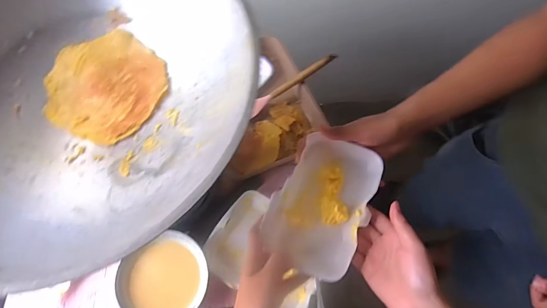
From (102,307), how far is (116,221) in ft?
1.478

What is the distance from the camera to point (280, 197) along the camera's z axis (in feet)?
1.511

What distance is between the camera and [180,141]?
0.445m

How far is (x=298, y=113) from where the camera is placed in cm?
84.2

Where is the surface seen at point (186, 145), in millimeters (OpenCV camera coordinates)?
(-109, -11, 436)

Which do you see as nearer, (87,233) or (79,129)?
(87,233)

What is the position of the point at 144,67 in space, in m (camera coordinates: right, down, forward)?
(-0.186, -0.124, 0.497)

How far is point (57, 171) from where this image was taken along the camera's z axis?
1.447 feet

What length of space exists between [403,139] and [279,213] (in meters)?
0.201

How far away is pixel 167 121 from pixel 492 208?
0.603 metres

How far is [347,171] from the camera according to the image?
473 mm

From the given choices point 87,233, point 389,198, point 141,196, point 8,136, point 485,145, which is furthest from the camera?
point 389,198

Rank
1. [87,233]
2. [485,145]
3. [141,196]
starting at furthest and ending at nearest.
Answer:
[485,145] → [141,196] → [87,233]

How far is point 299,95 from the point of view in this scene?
0.866 meters

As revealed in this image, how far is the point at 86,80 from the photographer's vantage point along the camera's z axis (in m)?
0.488

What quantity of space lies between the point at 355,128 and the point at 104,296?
0.615 m

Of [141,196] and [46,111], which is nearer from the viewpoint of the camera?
[141,196]

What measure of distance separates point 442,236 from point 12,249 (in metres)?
1.248

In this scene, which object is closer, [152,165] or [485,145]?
[152,165]

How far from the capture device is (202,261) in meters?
0.670

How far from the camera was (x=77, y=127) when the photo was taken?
0.464 m

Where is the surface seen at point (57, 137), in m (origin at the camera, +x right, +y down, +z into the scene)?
(-0.287, -0.022, 0.460)

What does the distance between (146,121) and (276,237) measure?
23.1 cm
